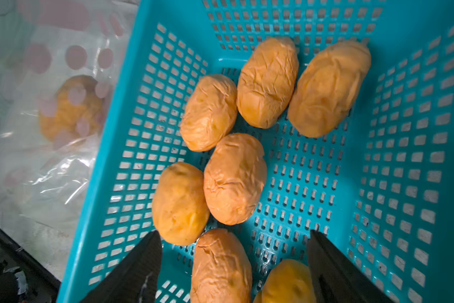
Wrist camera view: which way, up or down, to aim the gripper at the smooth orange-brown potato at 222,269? down
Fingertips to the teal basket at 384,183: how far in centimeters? 12.6 cm
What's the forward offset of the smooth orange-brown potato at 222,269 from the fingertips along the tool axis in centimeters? 3.9 cm
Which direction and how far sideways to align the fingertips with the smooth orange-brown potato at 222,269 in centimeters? left: 1.3 cm
